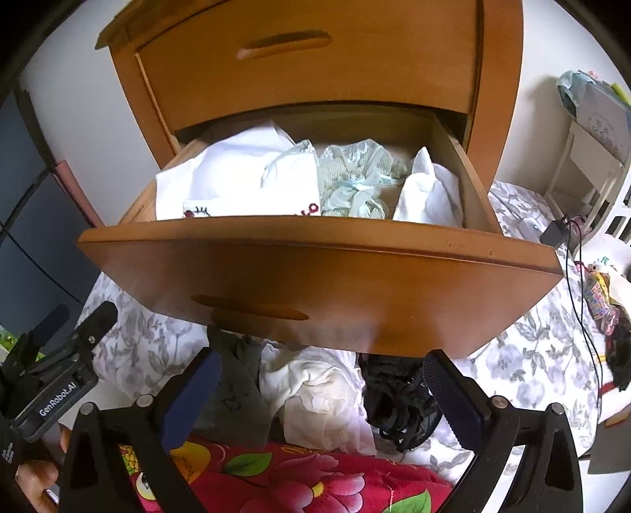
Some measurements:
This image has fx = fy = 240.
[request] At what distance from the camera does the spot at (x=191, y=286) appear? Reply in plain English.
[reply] Its depth is about 16.2 cm.
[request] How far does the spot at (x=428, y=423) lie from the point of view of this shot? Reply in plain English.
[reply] The depth is 23.7 cm.
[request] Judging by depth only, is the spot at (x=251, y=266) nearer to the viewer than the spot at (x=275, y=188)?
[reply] Yep.
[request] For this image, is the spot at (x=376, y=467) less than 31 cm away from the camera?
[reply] Yep.
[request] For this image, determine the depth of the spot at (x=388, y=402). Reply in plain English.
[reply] Depth: 25.7 cm.
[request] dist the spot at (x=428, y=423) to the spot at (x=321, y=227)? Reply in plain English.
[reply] Estimated: 27.6 cm.
